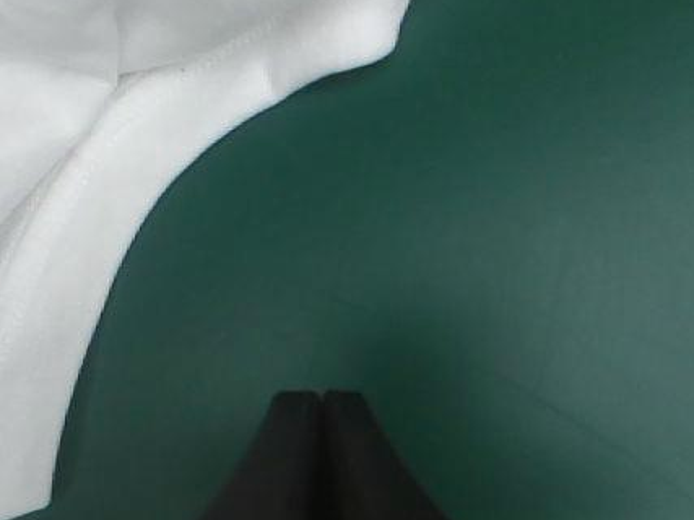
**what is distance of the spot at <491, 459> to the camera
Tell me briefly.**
In this image, the depth of the spot at <491, 459> is roughly 0.173 m.

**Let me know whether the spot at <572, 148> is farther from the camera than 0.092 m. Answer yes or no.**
yes

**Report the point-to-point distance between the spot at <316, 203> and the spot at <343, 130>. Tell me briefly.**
The spot at <316, 203> and the spot at <343, 130> sit about 0.018 m from each other.

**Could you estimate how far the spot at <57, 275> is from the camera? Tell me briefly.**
The spot at <57, 275> is at a depth of 0.182 m.

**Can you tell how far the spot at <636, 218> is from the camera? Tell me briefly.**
In this image, the depth of the spot at <636, 218> is roughly 0.175 m.

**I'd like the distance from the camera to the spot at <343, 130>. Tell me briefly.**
The spot at <343, 130> is at a depth of 0.180 m.

